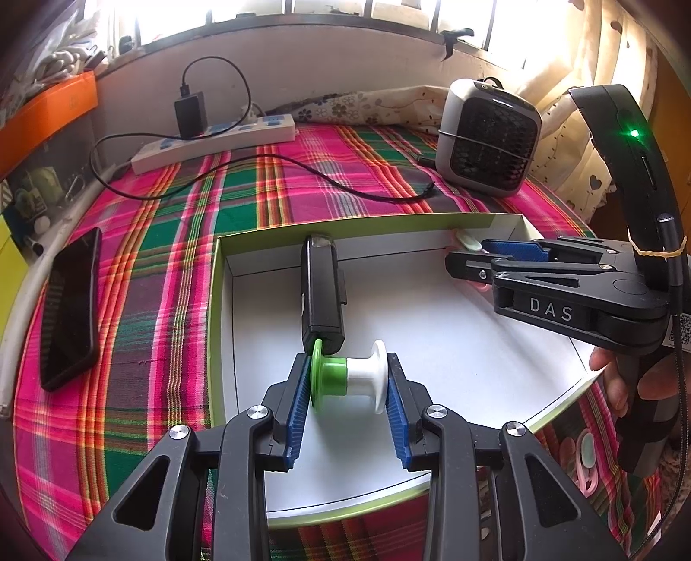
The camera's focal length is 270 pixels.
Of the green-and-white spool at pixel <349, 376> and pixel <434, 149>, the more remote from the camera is pixel <434, 149>.
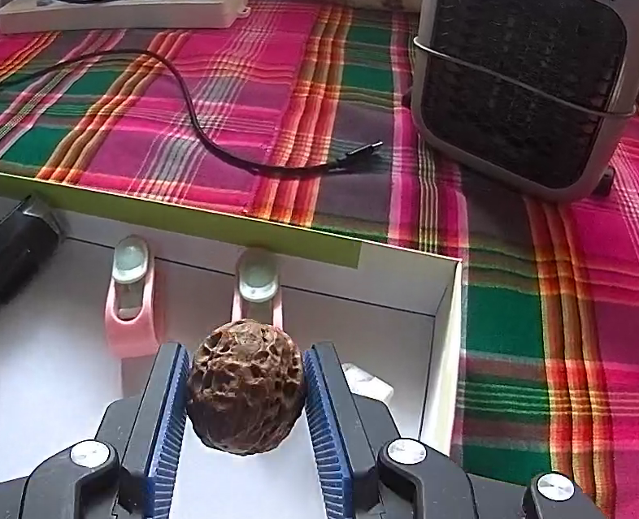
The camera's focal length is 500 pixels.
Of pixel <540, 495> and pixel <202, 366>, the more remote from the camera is pixel <202, 366>.
